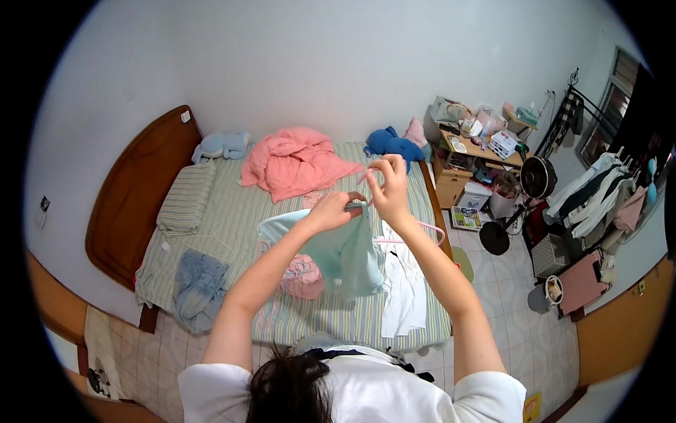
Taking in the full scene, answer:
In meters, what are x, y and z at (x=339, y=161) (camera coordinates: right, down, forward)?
(-0.105, -0.372, 1.588)

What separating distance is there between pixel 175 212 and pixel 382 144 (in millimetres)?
1716

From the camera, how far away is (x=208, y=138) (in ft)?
5.21

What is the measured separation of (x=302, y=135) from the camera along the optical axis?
1.50m

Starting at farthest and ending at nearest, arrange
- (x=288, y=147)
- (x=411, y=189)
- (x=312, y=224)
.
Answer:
(x=411, y=189)
(x=288, y=147)
(x=312, y=224)

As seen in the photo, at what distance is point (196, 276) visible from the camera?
3.185ft

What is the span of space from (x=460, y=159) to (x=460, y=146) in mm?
340

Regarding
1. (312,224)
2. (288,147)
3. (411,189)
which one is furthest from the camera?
(411,189)

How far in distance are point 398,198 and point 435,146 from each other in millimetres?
1601

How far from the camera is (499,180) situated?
5.539 ft

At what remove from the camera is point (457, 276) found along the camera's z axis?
0.33 m

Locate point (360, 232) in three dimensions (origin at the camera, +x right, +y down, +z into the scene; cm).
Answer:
(1.6, 4.4, 47.1)

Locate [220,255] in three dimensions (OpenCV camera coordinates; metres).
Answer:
(-0.793, 0.265, 1.112)

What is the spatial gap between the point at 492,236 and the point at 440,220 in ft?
2.79

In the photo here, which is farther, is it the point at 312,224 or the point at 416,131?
the point at 416,131

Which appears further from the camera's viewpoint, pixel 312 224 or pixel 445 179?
pixel 445 179

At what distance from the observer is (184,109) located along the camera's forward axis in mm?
1313

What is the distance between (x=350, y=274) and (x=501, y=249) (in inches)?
69.01

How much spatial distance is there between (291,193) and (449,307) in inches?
48.70

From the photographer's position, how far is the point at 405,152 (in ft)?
5.24

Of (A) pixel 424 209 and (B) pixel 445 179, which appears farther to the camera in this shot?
(B) pixel 445 179

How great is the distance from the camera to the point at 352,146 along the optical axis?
178.6 cm

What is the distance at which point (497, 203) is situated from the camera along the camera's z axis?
1.58 meters
